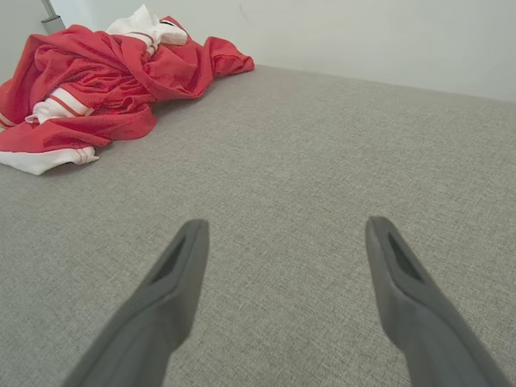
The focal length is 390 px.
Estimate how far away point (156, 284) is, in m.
0.086
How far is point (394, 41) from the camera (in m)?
0.522
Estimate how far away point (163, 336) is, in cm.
8.0
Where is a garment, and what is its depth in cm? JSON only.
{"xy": [100, 88], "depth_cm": 36.5}
